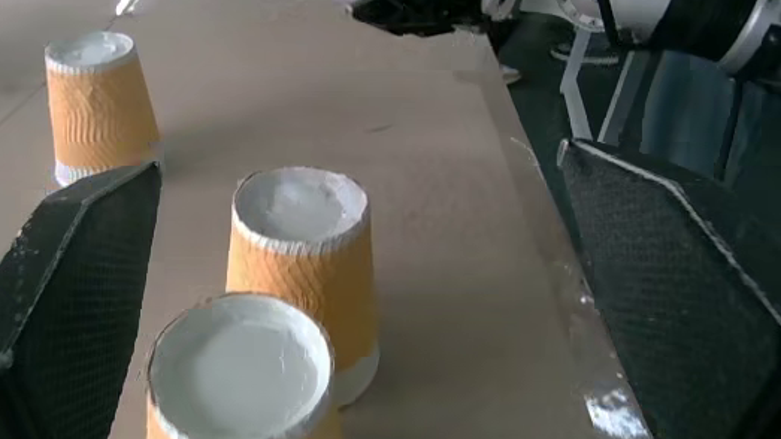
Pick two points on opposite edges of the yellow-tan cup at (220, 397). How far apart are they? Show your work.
Physical size ≈ 5.0 cm
Endpoints: (148, 397), (330, 397)
Size in the image = 330 - 148 = 182 px
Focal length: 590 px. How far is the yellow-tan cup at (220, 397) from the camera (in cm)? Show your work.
Depth = focal length · physical size / size in the image = 590 · 5.0 / 182 = 16.2 cm
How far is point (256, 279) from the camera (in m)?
0.225
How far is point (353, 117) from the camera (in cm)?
46.2
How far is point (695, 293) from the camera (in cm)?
6.6
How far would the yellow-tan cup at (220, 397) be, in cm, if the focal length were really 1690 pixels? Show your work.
Depth = focal length · physical size / size in the image = 1690 · 5.0 / 182 = 46.4 cm
